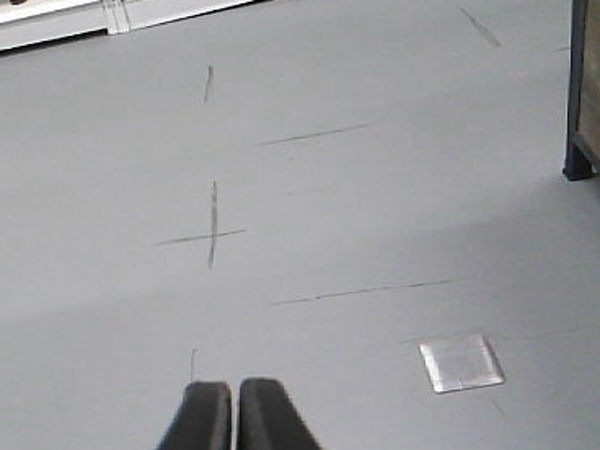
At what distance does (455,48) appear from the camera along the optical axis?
2.61 metres

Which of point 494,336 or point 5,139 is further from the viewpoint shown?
point 5,139

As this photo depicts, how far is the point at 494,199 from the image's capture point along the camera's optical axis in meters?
1.87

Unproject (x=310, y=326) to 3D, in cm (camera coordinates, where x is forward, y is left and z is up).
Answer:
(159.3, -2.0, -20.2)

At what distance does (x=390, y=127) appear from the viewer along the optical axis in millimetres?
2248

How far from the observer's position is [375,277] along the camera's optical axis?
1688mm

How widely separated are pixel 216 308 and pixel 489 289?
1.806 ft

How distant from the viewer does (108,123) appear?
2.57 m

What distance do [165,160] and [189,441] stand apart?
2.23m

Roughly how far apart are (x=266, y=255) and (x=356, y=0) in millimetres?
1624

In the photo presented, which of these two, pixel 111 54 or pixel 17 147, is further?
pixel 111 54

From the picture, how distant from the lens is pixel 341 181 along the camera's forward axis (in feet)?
6.64

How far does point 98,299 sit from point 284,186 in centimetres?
56.7

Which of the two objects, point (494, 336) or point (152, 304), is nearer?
point (494, 336)

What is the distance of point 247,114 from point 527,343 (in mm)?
1239

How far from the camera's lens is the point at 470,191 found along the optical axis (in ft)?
6.29

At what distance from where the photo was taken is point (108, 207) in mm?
2097

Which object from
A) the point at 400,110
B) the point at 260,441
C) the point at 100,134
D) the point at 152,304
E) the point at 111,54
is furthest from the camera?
the point at 111,54

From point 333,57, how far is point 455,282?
4.147 ft

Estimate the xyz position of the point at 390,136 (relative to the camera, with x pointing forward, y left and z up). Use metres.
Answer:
(2.198, -0.240, 0.238)

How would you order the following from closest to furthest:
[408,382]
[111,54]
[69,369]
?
[408,382], [69,369], [111,54]

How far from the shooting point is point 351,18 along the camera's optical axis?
2974mm

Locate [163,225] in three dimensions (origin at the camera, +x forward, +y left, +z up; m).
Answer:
(1.991, 0.340, -0.003)
